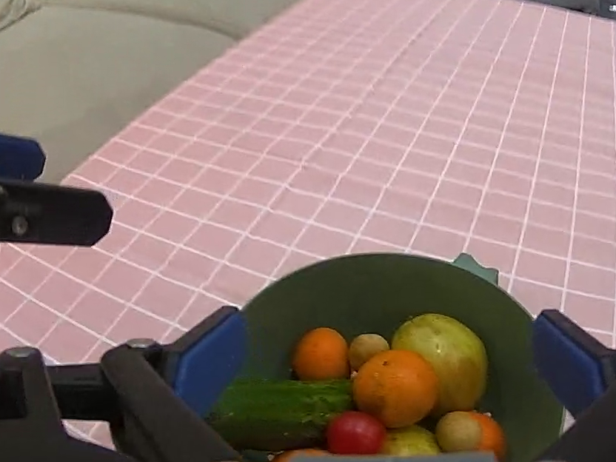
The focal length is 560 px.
### Who's closer to the camera, the green bowl at x=355, y=295 or the red cherry tomato at x=355, y=432? Reply in plain English.
The red cherry tomato is nearer the lens.

### Grasp planning: width of the orange at x=397, y=383? Reply in plain English.
4.4 centimetres, roughly.

